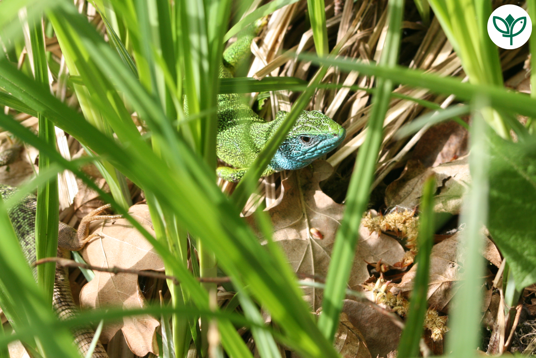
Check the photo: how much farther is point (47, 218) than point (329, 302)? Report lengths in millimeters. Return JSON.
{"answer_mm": 45}
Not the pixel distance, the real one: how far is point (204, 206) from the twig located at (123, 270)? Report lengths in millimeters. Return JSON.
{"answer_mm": 49}
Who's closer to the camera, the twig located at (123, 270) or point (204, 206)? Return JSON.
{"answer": "point (204, 206)"}
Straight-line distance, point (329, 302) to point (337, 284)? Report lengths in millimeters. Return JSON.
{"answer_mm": 5}
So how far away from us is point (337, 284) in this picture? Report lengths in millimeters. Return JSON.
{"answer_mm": 112}
